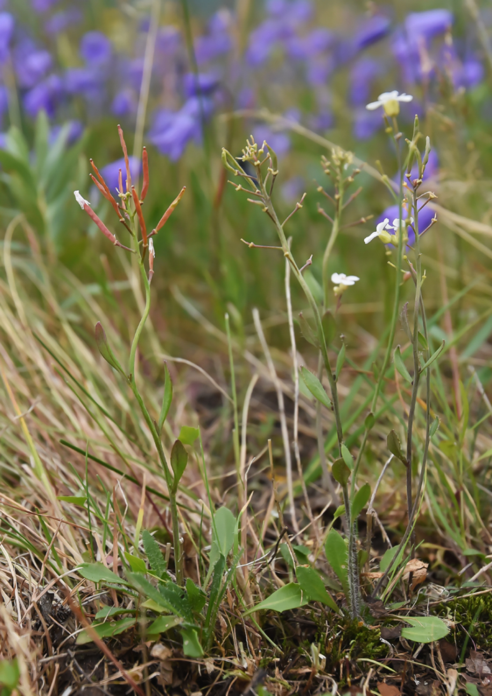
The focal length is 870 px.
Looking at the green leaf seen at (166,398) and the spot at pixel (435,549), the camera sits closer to the green leaf seen at (166,398).
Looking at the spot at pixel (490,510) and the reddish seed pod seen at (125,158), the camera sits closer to the reddish seed pod seen at (125,158).
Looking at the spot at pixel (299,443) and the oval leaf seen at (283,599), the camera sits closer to the oval leaf seen at (283,599).
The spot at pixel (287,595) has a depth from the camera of 314 millimeters.
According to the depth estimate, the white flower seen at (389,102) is 297 millimeters from the camera.
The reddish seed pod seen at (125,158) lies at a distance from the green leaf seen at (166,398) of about 81 millimeters.
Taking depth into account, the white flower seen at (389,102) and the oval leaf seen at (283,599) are 179 millimeters apart.
